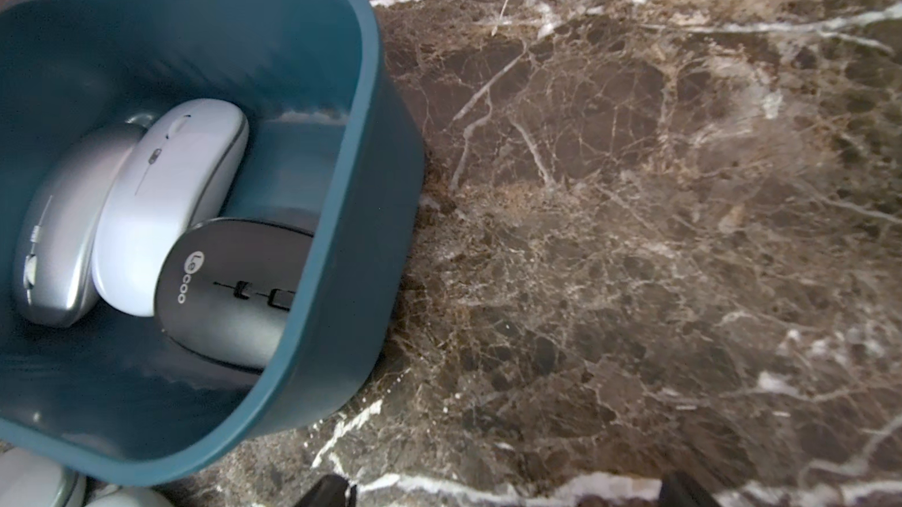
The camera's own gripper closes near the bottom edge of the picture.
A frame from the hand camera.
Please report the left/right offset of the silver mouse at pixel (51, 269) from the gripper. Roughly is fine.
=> 23 centimeters to the left
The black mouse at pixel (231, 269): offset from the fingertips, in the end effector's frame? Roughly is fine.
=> 11 centimeters to the left, 2 centimeters up, 7 centimeters forward
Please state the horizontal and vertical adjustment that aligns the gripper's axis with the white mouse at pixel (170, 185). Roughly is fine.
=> 16 centimeters to the left, 4 centimeters up
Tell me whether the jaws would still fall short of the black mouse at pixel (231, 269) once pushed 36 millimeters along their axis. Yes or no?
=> yes
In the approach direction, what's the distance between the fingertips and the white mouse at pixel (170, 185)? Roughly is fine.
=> 12 centimeters
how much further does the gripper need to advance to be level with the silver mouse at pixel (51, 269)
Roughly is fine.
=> 11 centimeters
